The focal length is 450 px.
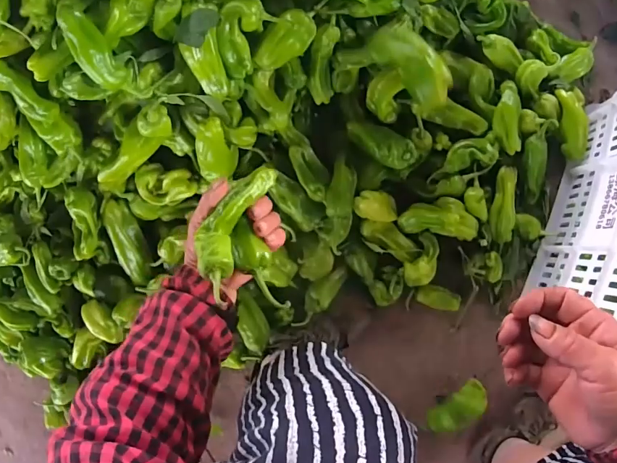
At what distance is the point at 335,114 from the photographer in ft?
2.220

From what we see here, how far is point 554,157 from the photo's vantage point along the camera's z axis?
600 millimetres

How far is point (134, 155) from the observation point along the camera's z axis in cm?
54.9

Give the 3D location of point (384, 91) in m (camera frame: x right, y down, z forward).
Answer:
(0.105, -0.196, 0.595)

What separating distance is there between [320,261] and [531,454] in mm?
405

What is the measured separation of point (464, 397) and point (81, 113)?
2.434 ft

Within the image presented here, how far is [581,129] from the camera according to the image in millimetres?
549

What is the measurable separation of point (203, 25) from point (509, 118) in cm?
41.9

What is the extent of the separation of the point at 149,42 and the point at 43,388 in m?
0.704

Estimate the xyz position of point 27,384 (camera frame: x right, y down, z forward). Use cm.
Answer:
(-59.3, 32.3, 76.1)

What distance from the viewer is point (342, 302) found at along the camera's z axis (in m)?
0.650

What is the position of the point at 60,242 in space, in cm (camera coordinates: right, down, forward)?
(-40.4, 1.9, 64.6)

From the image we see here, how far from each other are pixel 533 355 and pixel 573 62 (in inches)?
20.48

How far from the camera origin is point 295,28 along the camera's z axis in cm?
50.9

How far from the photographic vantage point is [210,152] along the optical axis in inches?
21.36

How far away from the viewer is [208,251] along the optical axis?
360mm

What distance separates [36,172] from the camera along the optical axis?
536 millimetres

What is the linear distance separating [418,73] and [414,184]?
0.193 m
